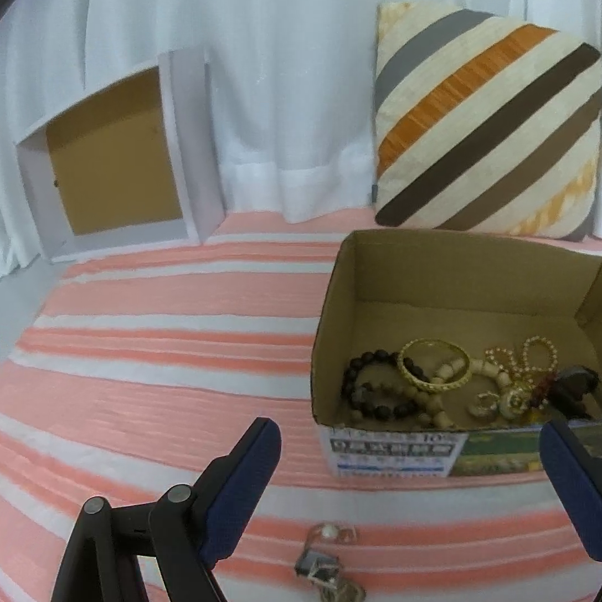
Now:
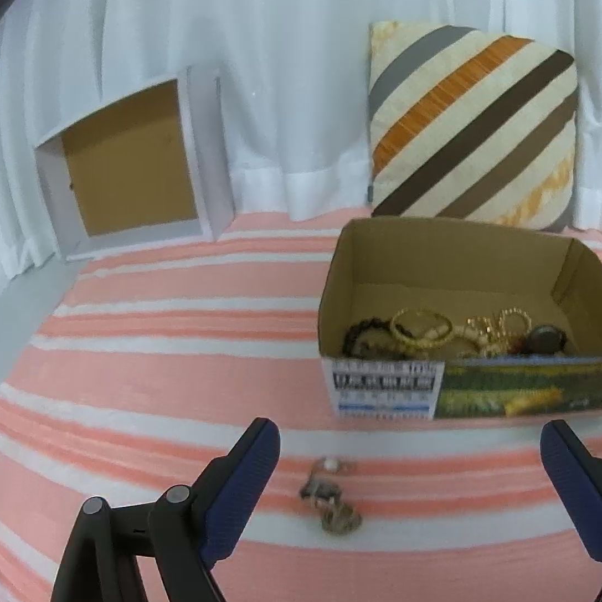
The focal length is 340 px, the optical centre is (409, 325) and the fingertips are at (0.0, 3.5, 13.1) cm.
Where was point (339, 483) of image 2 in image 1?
[340, 554]
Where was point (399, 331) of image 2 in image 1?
[408, 368]
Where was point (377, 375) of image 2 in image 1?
[385, 442]
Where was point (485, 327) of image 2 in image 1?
[506, 361]
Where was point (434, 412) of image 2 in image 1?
[449, 472]
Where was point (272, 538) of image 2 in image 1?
out of view
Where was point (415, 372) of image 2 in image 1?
[430, 441]
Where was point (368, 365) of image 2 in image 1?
[374, 434]
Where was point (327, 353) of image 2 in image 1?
[322, 410]
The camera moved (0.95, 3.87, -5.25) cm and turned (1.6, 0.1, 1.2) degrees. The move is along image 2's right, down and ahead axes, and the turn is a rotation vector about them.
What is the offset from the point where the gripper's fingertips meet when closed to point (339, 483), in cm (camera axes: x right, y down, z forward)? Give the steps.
Same point in image 1: (340, 554)
Lens distortion: too large to triangulate
Depth ≈ 23.8 cm
Right of the camera ≈ -5.4 cm
Down from the camera ≈ 12.1 cm
From the fingertips = (right, down, depth) - fingertips = (-5.4, 12.1, 23.8) - (0.0, 3.5, 13.1) = (-5.4, 8.6, 10.7) cm
Is that point where the fingertips would close? no
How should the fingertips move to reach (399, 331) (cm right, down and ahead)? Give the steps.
Same point in image 1: (408, 368)
Lens distortion: small
Without the rotation = (408, 368) rotated by (-1.6, -0.1, -1.2) degrees = (408, 378)
Parallax in y = 378 - 331 = 47 px
Pixels from centre = 378 - 325 = 53 px
Depth = (focal length · move down - pixels from centre · move ahead) / parallax = (340 · 3.87 - 53 · (-5.25)) / 47 = (1315.8 - (-278.25)) / 47 = 1594.05 / 47 = 33.9 cm
Right of the camera = (x - centre x) · depth / focal length = (399 - 409) · 33.9 / 340 = -1.0 cm
Down from the camera = (y - centre y) · depth / focal length = (331 - 325) · 33.9 / 340 = 0.6 cm
From the fingertips = (right, down, depth) - fingertips = (-1.0, 0.6, 33.9) - (0.0, 3.5, 13.1) = (-1.0, -2.9, 20.8) cm
Is that point where the fingertips would close? no
